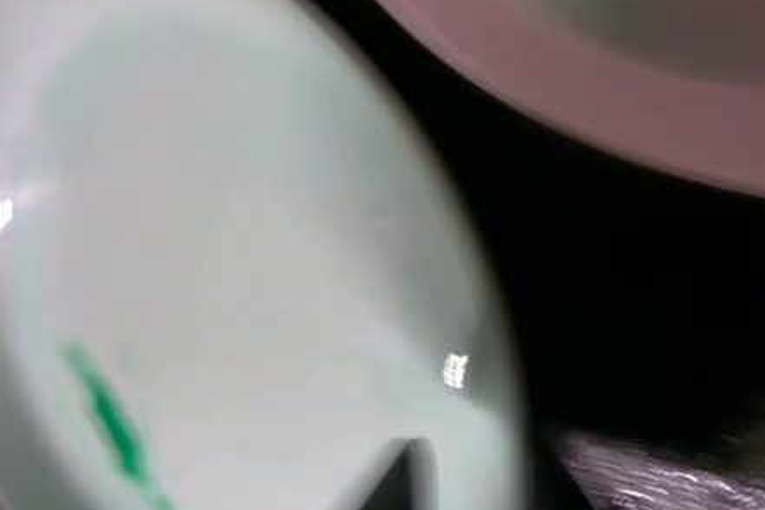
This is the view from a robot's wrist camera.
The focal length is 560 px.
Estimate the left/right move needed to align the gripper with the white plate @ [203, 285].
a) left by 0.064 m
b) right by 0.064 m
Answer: a
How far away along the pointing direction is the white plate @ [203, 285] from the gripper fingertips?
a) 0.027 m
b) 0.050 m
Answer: b
